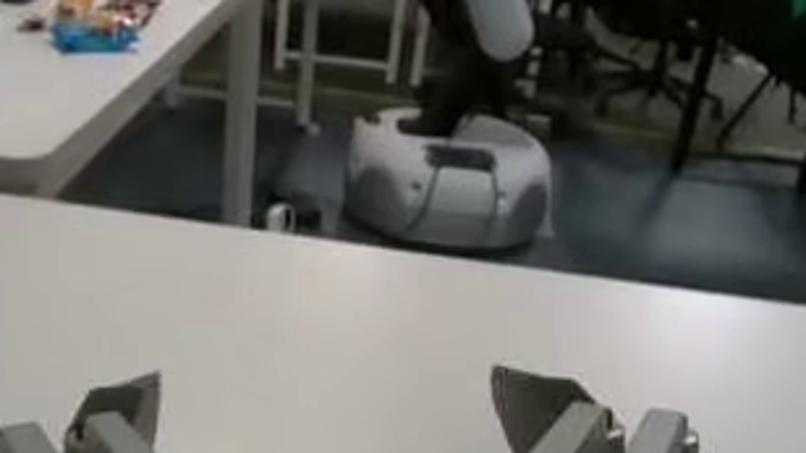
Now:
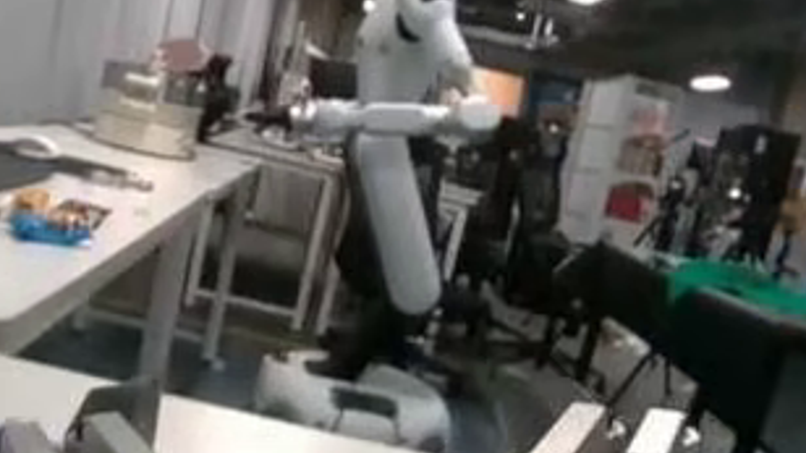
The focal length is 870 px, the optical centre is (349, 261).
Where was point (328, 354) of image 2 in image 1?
[421, 110]
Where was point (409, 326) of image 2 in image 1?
[505, 70]
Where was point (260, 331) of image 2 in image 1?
[355, 88]
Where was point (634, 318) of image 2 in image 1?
[753, 39]
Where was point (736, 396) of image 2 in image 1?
out of view
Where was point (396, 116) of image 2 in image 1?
out of view
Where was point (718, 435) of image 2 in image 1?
out of view
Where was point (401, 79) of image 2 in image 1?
out of view
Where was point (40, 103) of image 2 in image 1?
out of view
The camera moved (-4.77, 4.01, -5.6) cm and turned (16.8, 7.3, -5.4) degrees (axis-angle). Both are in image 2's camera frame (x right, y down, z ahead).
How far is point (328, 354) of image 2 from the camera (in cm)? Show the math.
Same point in image 1: (421, 110)
Lens distortion: small
Without the rotation = (421, 110) rotated by (-16.8, -7.3, 5.4) degrees = (311, 369)
Disparity in x = 311 - 328 = -17 px
Pixels from centre = 311 - 349 = -38 px
Depth = (focal length × move right - pixels from centre × move ahead) / disparity = (870 × (-4.77) - (-38) × (-5.6)) / (-17) = (-4149.9 - 212.8) / (-17) = -4362.7 / (-17) = 256.6 cm
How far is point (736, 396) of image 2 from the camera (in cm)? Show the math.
Same point in image 1: out of view, so can't triangulate
Depth by eye ≈ 214.6 cm
